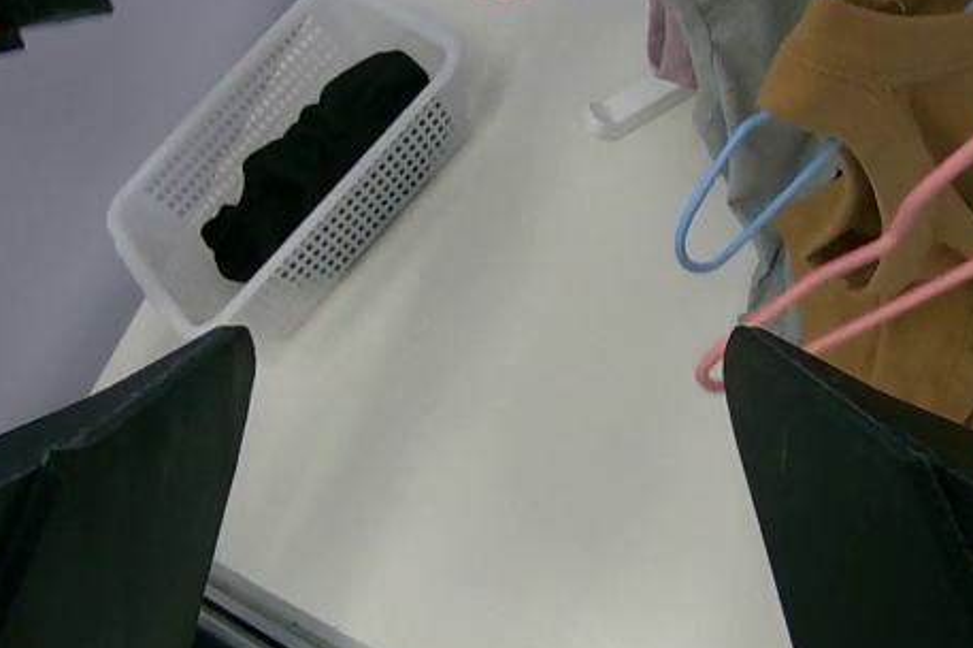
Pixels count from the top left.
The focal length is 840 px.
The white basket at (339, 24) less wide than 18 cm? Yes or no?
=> no
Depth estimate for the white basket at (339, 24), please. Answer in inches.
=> 35.1 in
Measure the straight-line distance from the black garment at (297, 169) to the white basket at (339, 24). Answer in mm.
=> 206 mm
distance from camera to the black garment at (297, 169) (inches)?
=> 30.3 in
